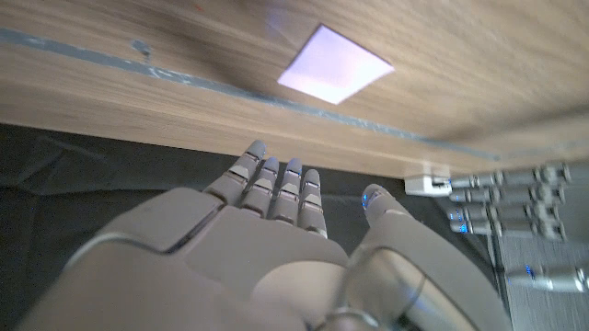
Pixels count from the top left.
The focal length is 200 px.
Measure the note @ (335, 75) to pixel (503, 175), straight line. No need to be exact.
Somewhere around 30 centimetres.
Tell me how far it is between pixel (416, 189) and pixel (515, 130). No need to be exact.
34 centimetres
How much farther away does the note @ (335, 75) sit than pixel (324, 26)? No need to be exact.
Estimated 4 centimetres.
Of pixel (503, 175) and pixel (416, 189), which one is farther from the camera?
That would be pixel (416, 189).
